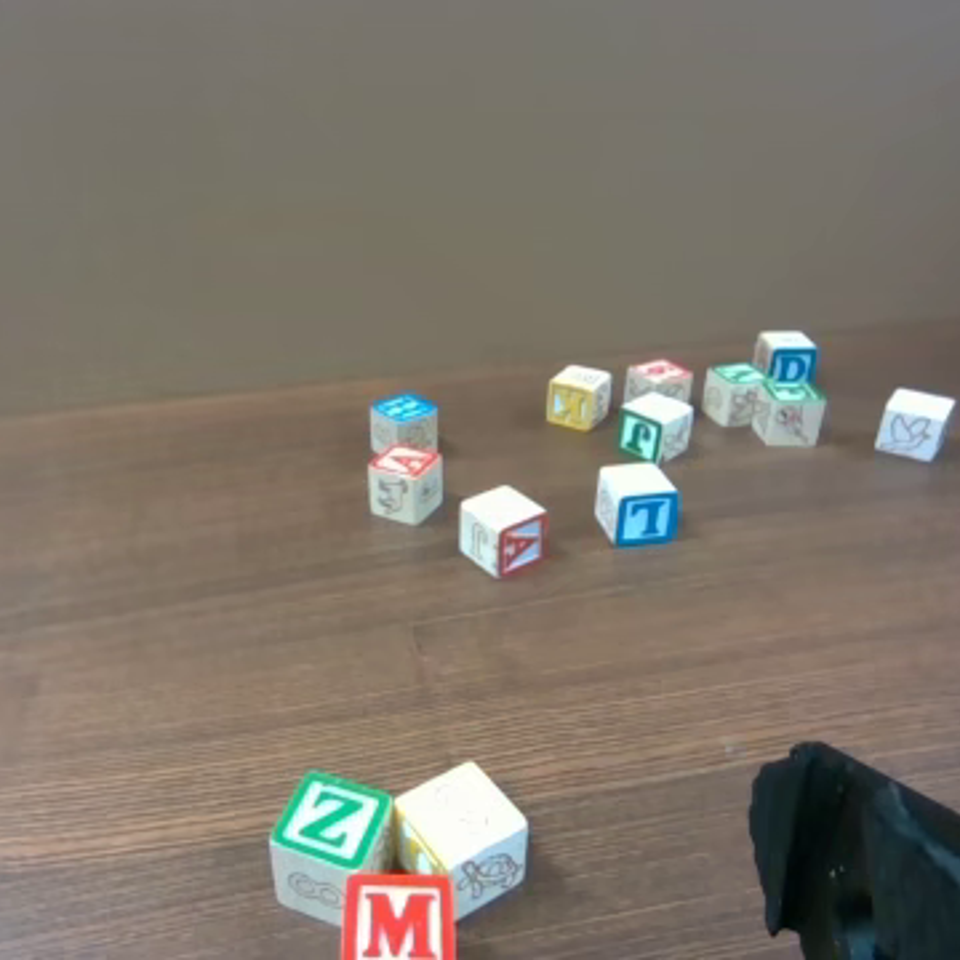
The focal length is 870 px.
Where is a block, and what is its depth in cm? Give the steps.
Pixel: (460, 825)
Edges: (429, 783), (492, 897)
Size in pixels = sqrt((492 - 429)^2 + (897 - 783)^2) = 130 px
Physical size: about 3.8 cm
Distance = focal length * physical size / size in pixels = 870 * 3.8 / 130 = 25.4 cm
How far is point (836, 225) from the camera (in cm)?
62.9
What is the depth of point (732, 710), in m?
0.332
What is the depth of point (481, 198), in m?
0.578
